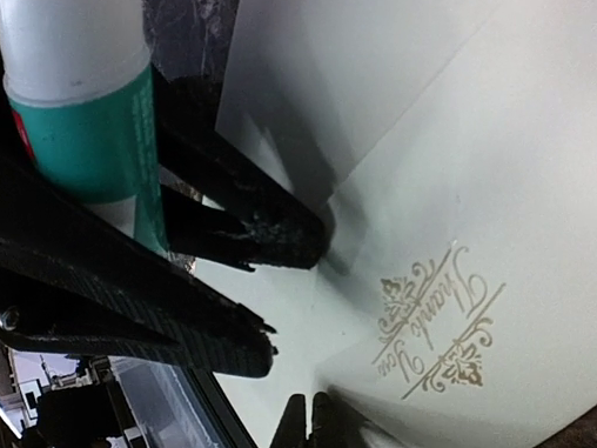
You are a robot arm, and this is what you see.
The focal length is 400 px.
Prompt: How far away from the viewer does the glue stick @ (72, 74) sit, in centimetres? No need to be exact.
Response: ~4 cm

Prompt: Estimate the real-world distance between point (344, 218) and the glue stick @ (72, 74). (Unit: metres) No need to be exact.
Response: ~0.05 m

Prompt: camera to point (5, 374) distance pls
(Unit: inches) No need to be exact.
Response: ~117 in

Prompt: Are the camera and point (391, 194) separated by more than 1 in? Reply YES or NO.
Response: YES

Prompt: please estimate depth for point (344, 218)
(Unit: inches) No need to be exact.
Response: ~3 in

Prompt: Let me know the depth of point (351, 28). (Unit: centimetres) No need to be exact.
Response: ~6 cm

